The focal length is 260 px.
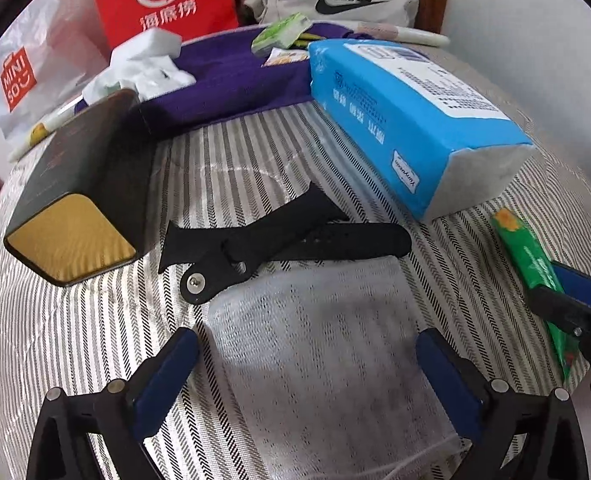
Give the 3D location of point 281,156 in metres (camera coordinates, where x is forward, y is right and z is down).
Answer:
(0.171, -0.010, -0.057)

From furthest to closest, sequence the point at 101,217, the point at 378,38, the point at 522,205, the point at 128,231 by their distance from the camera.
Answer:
the point at 378,38 > the point at 522,205 > the point at 128,231 > the point at 101,217

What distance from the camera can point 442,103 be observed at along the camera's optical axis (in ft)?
0.341

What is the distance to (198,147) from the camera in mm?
185

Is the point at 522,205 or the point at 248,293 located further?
the point at 522,205

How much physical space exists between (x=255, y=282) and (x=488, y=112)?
0.162 metres

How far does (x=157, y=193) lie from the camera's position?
0.160 metres

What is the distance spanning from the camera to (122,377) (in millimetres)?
98

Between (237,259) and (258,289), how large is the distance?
1.8 centimetres

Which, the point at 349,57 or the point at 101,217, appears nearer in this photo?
the point at 101,217

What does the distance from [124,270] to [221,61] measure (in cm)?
30.6

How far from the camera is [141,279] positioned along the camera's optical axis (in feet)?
0.414

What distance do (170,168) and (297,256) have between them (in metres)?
0.122

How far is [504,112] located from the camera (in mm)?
236

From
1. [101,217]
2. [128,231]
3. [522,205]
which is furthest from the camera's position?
[522,205]

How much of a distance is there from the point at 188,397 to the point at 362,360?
3.19 inches

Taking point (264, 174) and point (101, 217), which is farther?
point (264, 174)

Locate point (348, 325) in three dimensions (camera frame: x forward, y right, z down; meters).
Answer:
(0.111, 0.024, 0.038)

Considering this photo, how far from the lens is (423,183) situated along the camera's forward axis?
11.4 centimetres

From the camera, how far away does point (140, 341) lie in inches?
4.28

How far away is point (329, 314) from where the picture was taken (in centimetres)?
11.4

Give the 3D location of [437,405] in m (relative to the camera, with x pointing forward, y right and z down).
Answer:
(0.088, 0.064, 0.075)
